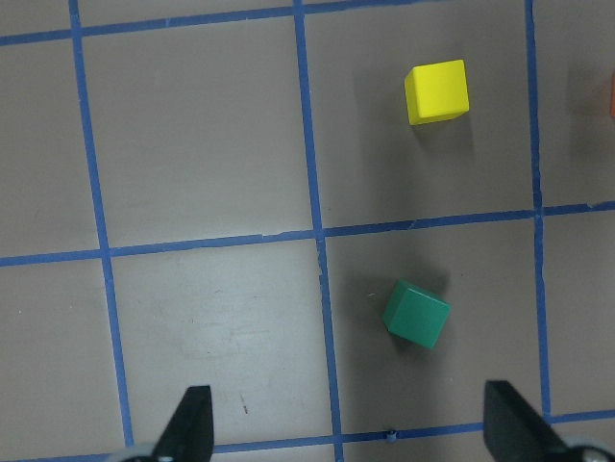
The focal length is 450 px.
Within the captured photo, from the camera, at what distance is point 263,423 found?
1.681 ft

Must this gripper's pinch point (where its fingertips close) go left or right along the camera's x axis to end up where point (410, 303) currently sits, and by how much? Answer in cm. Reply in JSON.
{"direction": "right", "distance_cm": 8.8}

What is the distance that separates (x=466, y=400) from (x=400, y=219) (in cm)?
22.1

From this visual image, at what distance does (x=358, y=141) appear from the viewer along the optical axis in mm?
484

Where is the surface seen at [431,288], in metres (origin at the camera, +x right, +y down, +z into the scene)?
(0.136, 0.062, 0.497)

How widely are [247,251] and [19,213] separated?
10.09 inches

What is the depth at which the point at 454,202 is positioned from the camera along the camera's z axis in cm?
48.8

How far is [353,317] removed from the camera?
0.500 m

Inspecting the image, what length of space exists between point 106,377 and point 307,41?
436 millimetres

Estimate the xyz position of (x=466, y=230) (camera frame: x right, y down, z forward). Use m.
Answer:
(0.172, -0.003, 0.491)

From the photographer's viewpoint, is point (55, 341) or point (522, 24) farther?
point (55, 341)

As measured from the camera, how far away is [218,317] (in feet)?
1.646

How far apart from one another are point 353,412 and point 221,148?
332mm

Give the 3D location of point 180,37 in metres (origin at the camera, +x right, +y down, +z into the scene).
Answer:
(-0.139, -0.209, 0.476)

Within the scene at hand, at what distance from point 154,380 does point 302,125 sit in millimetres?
332

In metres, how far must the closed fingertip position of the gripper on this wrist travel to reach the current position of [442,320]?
0.312

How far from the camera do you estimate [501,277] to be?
495mm

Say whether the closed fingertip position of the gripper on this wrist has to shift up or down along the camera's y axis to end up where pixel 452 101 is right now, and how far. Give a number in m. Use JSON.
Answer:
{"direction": "up", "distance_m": 0.184}

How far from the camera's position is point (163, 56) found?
0.478 m

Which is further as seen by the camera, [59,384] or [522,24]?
[59,384]

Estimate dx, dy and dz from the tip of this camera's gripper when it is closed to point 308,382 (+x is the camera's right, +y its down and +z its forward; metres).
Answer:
(-0.014, 0.113, 0.347)

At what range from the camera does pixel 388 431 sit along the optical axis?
0.511 m

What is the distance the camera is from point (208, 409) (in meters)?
0.141

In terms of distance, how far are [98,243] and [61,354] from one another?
13.6 centimetres
